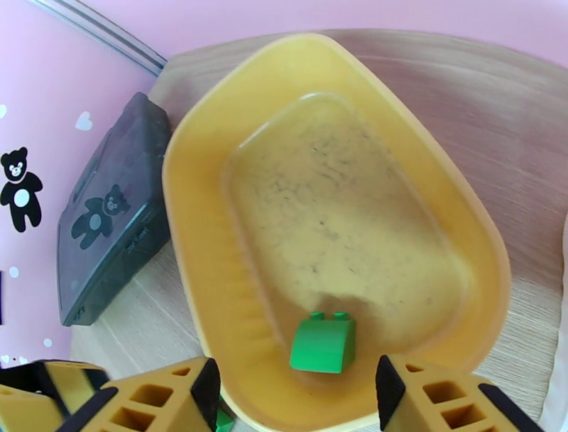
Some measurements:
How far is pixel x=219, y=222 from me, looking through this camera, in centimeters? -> Its depth is about 23.8cm.
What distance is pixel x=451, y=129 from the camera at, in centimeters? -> Depth: 18.1cm.
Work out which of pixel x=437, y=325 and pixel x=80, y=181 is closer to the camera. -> The closer one is pixel x=437, y=325.
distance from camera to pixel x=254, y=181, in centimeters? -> Maybe 25.1cm.
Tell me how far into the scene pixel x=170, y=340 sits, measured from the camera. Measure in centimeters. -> 26.6cm.
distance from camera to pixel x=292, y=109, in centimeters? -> I'd estimate 24.7cm.
